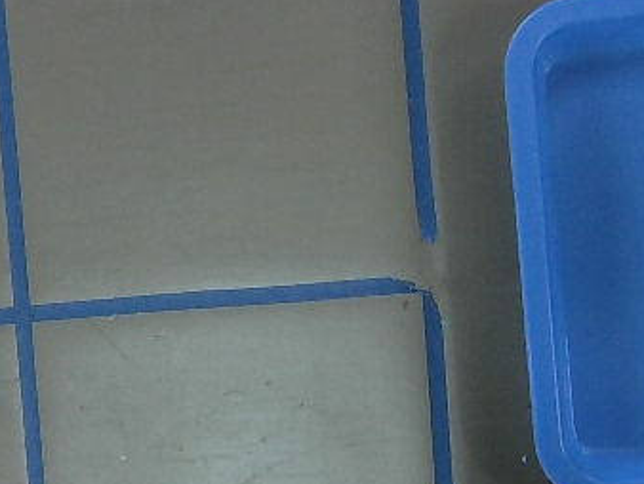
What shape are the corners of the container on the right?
Smoothly rounded
How far away from the viewer does the surface at (x=631, y=469) sit? Spell it out.
Eighteen inches.
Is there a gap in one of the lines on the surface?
Yes, there is.
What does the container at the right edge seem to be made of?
It seems to be made of plastic.
How far away from the viewer does the tray near (x=547, y=399) sit? Spell it out.
Eighteen inches.
